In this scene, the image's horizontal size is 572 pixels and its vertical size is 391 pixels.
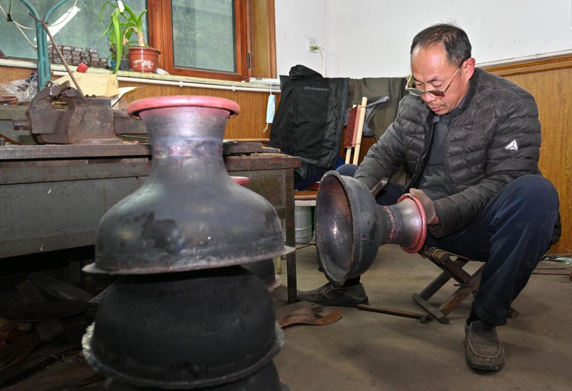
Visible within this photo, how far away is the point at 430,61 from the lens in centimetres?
219

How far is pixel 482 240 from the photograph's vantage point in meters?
2.15

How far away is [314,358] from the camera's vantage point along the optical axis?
203 centimetres

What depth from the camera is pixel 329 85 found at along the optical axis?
14.4ft

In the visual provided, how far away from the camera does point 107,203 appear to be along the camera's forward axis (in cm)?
175

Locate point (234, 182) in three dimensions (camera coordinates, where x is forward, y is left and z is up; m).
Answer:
(1.10, 0.12, 0.03)

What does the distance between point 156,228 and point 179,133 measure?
23 cm

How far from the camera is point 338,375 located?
74.2 inches

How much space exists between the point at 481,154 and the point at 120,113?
165 cm

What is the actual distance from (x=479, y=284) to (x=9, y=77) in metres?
3.47

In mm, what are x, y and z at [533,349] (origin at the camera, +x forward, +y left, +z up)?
(2090, -1111, -693)

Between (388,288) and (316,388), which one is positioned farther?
(388,288)

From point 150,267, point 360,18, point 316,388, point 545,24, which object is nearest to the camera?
point 150,267

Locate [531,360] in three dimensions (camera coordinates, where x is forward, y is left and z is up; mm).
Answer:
(1980, -1046, -701)

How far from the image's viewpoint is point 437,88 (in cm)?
223

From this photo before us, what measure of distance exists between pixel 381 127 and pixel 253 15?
5.92 ft

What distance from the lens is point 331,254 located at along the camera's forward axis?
5.69ft

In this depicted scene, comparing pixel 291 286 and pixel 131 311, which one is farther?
pixel 291 286

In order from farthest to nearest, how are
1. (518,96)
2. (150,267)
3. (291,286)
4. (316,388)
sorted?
1. (291,286)
2. (518,96)
3. (316,388)
4. (150,267)

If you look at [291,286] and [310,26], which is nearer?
[291,286]

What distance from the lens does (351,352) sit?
209cm

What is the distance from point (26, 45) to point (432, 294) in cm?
356

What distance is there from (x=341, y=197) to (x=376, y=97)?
2.81 m
